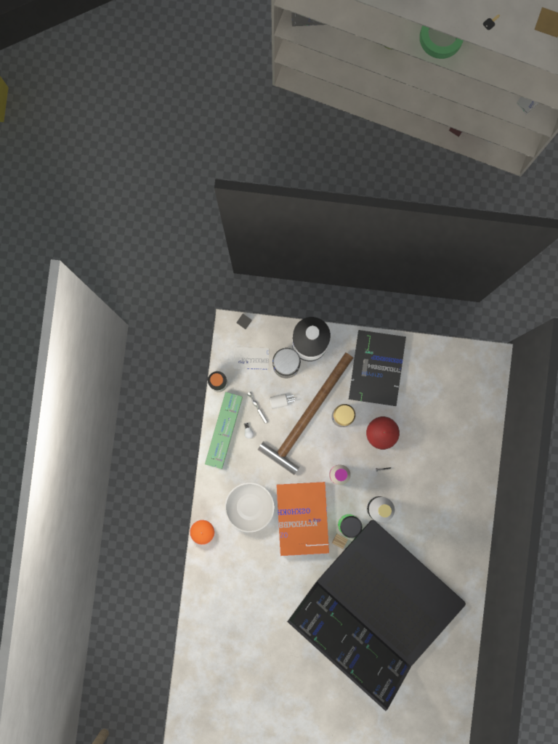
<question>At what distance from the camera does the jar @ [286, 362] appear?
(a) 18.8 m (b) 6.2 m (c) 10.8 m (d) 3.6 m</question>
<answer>d</answer>
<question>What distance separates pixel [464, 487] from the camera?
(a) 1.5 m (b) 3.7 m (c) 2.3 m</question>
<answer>b</answer>
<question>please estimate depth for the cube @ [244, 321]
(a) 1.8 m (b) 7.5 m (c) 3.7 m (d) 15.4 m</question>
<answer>c</answer>
